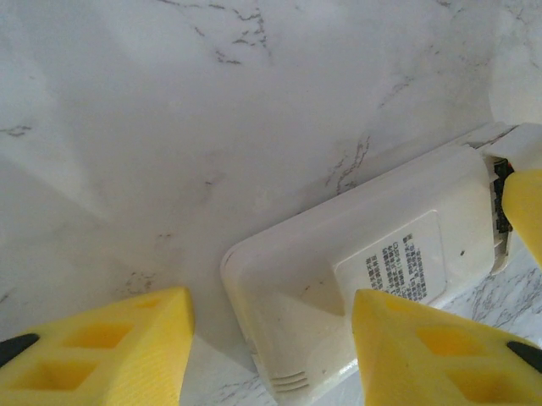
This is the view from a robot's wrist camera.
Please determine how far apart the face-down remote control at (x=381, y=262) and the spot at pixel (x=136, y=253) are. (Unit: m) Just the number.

0.068

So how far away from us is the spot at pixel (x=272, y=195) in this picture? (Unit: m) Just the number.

0.098

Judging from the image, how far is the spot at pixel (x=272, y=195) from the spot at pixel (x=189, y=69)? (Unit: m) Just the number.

0.041

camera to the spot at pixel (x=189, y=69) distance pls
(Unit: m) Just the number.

0.083

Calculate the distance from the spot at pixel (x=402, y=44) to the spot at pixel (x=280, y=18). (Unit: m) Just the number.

0.046

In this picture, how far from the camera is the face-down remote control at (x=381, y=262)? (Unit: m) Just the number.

0.096

